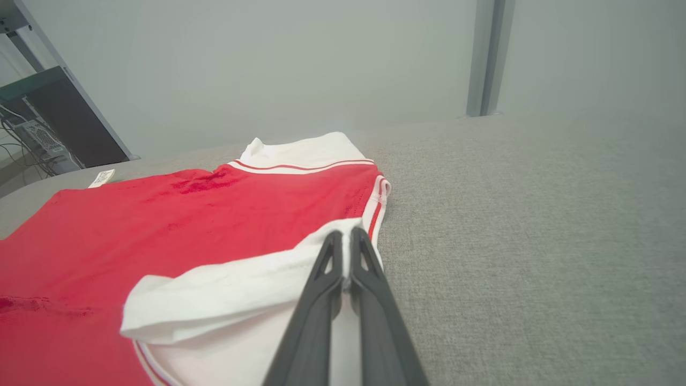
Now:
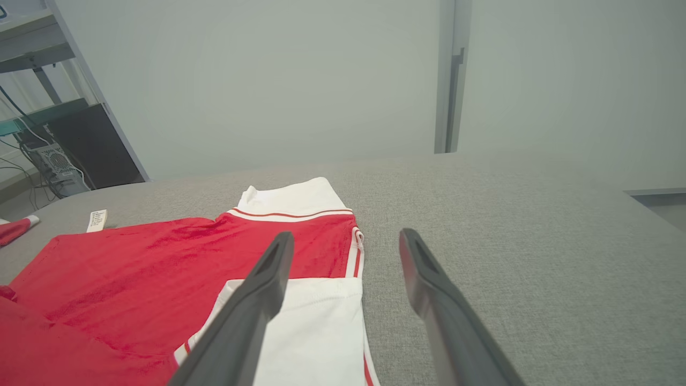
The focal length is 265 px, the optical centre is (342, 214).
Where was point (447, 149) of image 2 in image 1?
[482, 113]
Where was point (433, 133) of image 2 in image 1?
[465, 92]
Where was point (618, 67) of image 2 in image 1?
out of view
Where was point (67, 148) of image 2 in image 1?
[51, 122]
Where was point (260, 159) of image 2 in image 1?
[249, 130]
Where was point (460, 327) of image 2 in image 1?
on the gripper
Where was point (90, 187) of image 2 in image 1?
[79, 166]
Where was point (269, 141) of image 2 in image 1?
[259, 107]
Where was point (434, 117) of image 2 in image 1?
[468, 71]
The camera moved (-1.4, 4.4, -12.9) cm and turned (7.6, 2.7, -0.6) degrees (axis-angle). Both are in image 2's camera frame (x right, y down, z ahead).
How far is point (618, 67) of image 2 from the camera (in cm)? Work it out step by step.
In image 1: out of view, so can't triangulate
Depth by eye ≈ 59.1 cm
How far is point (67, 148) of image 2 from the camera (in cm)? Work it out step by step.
In image 1: (51, 122)
Lens distortion: too large to triangulate
Depth by eye ≈ 122.2 cm
